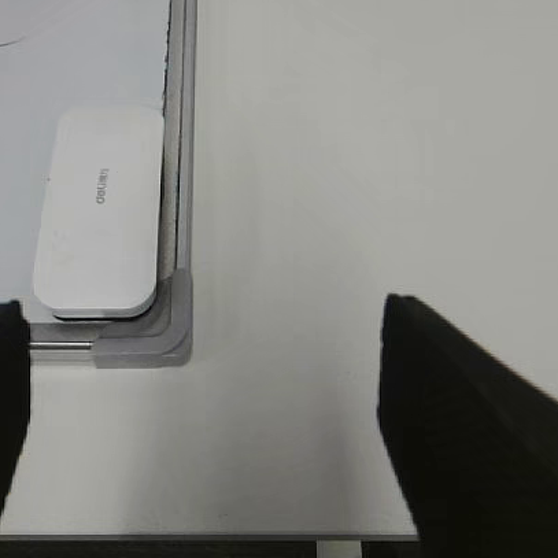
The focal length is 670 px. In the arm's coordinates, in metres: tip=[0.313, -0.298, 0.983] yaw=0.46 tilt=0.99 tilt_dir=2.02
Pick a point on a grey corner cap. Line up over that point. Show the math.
Grey corner cap: at (166, 326)
Going straight down, the gripper lands at: (188, 514)
Gap right in the picture ≈ -0.011 m
Gap up in the picture ≈ 0.081 m
Picture right, in the arm's axes = (cos(yaw), sin(yaw)) = (cos(0.46), sin(0.46)) = (0.896, 0.444)
Picture up, in the arm's axes = (-sin(yaw), cos(yaw)) = (-0.444, 0.896)
Move = gap right × picture right + gap up × picture up = -0.011 × (0.896, 0.444) + 0.081 × (-0.444, 0.896) = (-0.046, 0.068) m
Target = tip + move = (0.313, -0.298) + (-0.046, 0.068) = (0.267, -0.230) m
Length of the move = √((-0.046)² + 0.068²) = 0.082 m
Lined up before the move (within 0.02 m)? 0.082 ≥ 0.02, so no
